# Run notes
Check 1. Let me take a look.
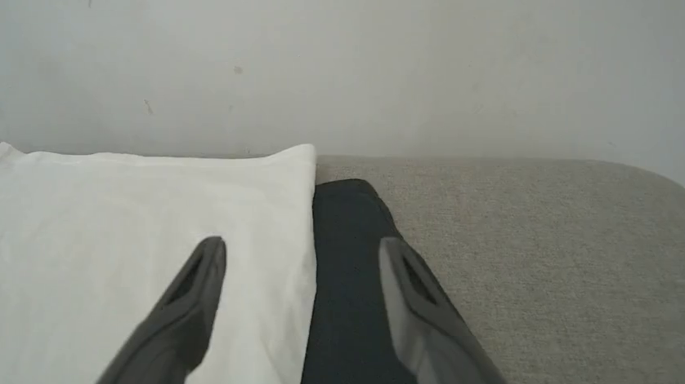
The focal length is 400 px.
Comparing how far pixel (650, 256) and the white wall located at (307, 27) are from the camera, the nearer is pixel (650, 256).
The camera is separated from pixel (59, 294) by 22.9 cm.
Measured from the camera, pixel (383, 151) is 52.0 cm away.
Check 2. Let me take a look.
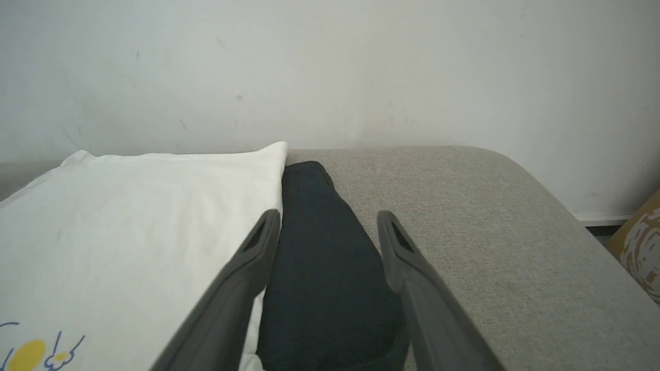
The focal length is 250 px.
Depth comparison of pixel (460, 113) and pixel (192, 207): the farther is pixel (460, 113).
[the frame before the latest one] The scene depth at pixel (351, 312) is 22.6 cm.
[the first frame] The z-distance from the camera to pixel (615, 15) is 41.1 cm.
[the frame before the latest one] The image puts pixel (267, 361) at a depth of 20.0 cm.
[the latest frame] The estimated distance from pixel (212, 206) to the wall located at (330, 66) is 29.6 cm.
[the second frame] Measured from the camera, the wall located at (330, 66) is 42.2 cm away.
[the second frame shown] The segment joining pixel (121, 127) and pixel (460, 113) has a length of 66.0 cm.
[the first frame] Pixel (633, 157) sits 50.9 cm from the camera.
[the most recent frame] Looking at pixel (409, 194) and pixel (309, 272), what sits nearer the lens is pixel (309, 272).
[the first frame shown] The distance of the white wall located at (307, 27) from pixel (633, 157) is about 41.3 cm.
